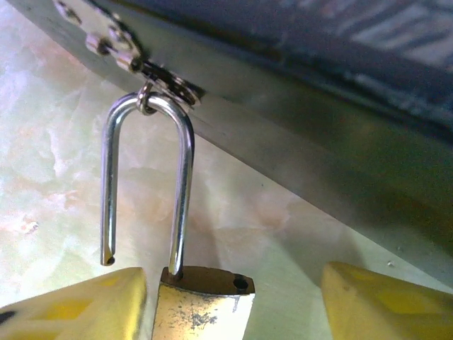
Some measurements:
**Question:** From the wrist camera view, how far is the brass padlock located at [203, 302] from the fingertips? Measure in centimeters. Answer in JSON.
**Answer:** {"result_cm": 1.6}

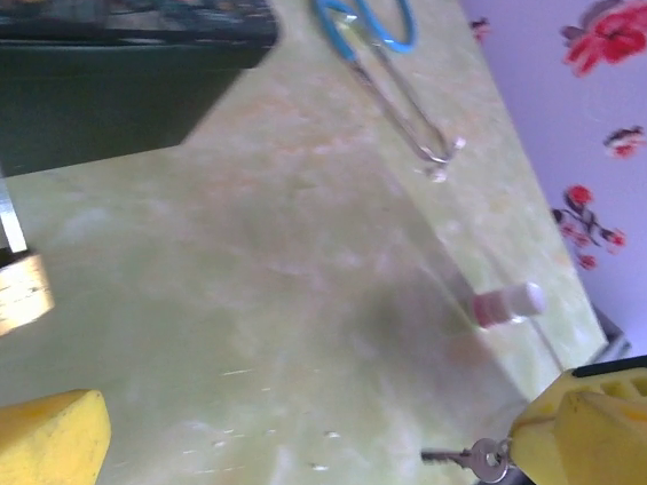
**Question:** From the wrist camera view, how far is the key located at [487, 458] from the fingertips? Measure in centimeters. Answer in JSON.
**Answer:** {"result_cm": 12.4}

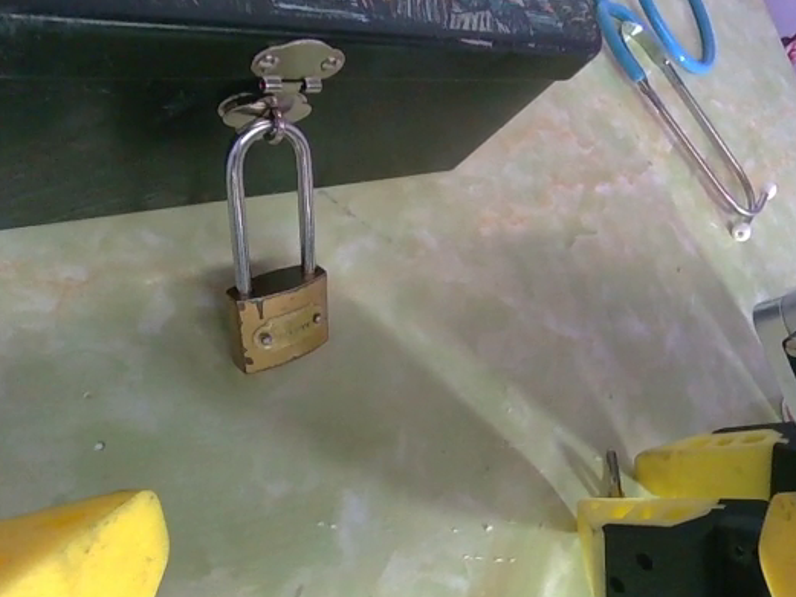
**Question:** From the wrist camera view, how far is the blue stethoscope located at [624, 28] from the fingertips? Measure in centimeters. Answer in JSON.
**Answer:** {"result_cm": 39.5}

